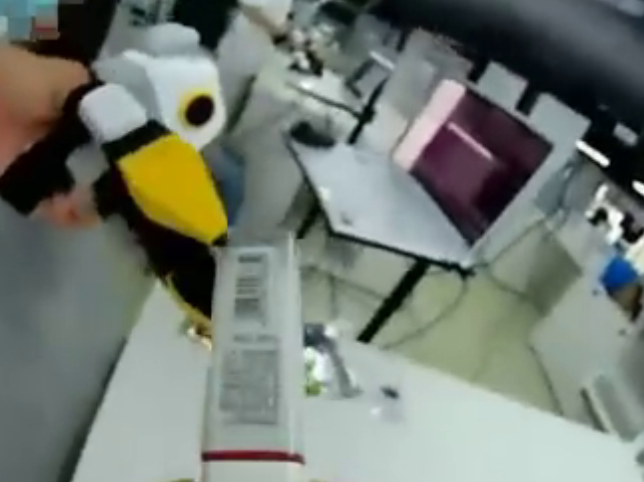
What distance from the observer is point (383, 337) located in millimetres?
1999

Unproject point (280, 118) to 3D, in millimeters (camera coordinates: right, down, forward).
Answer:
(-160, -507, 1686)

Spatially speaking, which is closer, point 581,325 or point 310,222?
point 310,222

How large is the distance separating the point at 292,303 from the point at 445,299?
2.744 m

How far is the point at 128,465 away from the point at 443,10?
84.4 centimetres

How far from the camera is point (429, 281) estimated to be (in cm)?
282.1

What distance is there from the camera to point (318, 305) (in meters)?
1.933

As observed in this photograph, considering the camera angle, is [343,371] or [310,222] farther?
[310,222]

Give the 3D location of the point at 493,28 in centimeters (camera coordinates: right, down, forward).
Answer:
(29.4, -35.5, 59.9)

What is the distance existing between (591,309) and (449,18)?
2409 mm

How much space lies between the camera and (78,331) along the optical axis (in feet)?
1.077

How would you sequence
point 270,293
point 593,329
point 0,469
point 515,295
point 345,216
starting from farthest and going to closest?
1. point 515,295
2. point 593,329
3. point 345,216
4. point 0,469
5. point 270,293

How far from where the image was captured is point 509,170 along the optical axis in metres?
0.617

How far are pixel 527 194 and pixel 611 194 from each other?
4.471m

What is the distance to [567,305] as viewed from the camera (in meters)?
2.553

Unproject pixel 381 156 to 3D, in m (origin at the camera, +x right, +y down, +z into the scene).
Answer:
(0.128, -0.178, 0.872)

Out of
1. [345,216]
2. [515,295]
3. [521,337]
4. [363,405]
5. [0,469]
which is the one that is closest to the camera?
[0,469]

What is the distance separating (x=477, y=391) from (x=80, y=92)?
670 mm

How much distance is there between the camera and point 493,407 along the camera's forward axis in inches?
24.27

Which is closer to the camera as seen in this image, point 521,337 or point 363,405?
point 363,405

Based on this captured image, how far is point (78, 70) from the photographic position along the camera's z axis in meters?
0.190

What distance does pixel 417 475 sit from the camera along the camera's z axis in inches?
16.63

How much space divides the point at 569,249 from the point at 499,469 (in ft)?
9.428
